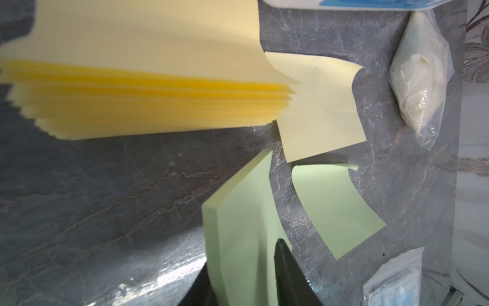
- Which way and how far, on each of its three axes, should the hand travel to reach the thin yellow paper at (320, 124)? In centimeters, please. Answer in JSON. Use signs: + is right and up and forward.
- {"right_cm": 6.0, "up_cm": 4.2, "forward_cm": 7.6}
